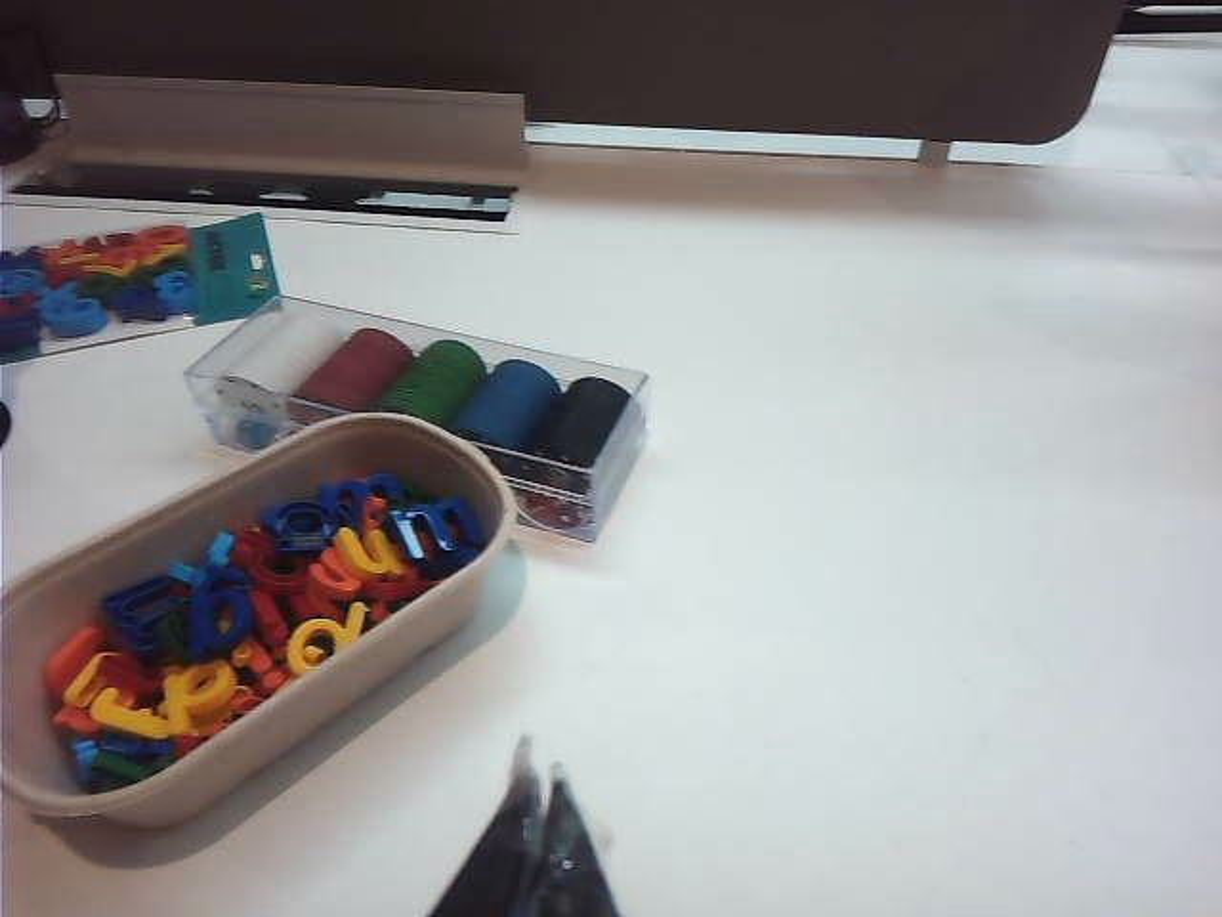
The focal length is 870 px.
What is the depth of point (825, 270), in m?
0.565
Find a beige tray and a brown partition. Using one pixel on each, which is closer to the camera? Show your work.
Beige tray: at (428, 631), depth ≈ 31.8 cm
Brown partition: at (571, 56), depth ≈ 65.5 cm
Compare the depths: 31.8 < 65.5
Closer to the camera: beige tray
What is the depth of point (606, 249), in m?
0.585
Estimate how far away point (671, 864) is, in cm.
28.1
